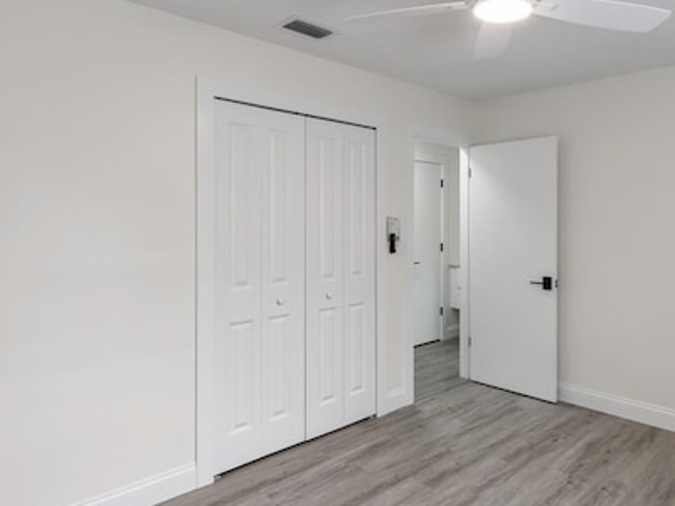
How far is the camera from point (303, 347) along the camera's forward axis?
3315 mm

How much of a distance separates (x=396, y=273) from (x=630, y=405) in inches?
77.0

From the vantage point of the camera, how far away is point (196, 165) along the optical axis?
2.77 meters

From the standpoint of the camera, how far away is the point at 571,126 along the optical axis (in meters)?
3.75

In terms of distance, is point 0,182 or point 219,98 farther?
point 219,98

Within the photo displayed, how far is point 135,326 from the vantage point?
261cm

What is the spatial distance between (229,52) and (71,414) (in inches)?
79.5

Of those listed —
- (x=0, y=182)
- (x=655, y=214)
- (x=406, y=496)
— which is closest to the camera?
(x=0, y=182)

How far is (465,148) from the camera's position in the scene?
4.33 m

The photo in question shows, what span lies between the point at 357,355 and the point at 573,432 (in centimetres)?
157

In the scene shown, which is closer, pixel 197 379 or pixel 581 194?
pixel 197 379

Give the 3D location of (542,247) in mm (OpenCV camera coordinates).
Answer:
(1655, -44, 3862)

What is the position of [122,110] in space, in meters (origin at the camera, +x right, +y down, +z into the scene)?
(-1.05, -0.71, 2.53)

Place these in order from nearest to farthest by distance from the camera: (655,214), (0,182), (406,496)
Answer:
(0,182)
(406,496)
(655,214)

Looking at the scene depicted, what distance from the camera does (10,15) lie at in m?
2.23

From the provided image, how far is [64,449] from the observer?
8.04ft

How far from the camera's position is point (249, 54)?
295 cm

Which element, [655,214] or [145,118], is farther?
[655,214]

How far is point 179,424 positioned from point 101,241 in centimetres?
104

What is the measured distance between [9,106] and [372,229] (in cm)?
220

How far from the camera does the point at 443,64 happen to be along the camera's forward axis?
10.8 ft

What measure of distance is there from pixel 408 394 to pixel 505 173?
6.48ft

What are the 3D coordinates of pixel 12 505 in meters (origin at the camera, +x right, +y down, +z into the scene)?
(-1.37, 1.07, 2.34)
